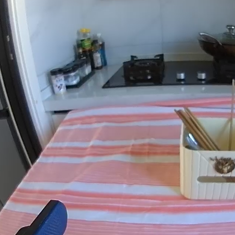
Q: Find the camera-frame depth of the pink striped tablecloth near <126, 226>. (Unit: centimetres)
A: 39.4cm, roughly.
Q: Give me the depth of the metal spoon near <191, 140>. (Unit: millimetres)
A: Roughly 459mm.
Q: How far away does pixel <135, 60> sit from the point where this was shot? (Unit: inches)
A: I'd estimate 45.3in.
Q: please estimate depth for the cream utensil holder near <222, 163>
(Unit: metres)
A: Somewhere near 0.363m.
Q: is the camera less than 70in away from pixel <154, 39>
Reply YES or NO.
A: YES.
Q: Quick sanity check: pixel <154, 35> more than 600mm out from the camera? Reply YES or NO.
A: YES.
